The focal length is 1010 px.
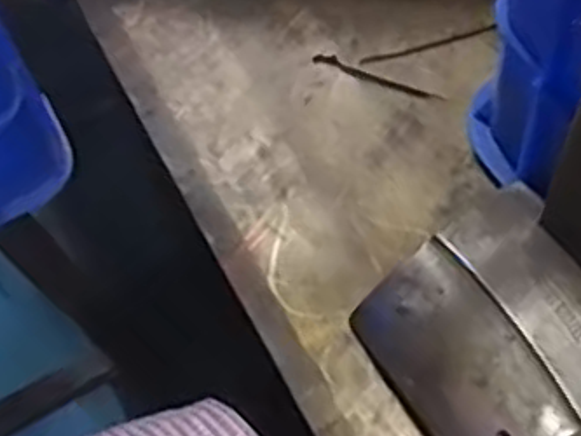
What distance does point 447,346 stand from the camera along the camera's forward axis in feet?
1.317

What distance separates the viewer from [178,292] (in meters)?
1.112

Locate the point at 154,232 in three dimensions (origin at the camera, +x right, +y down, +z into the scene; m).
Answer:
(-0.140, 0.014, 1.096)

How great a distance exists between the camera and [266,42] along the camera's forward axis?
0.517 m

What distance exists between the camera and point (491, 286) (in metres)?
0.406

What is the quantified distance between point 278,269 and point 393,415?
8.4 centimetres

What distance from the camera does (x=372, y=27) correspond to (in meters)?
0.516

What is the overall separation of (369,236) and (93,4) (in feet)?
0.646

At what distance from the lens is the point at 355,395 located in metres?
0.437

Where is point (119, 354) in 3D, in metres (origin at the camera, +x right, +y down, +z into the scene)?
(-0.175, 0.142, 1.112)

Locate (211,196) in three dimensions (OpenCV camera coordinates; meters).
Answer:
(-0.036, -0.011, 0.483)

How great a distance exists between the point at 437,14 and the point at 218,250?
0.168 meters

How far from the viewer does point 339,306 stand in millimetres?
457

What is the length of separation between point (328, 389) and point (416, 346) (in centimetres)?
5.0

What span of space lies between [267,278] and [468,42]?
6.45 inches

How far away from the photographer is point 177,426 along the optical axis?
1.826 ft

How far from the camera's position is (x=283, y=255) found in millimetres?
466

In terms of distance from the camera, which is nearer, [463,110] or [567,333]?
[567,333]

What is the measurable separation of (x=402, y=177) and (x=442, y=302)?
0.089 metres
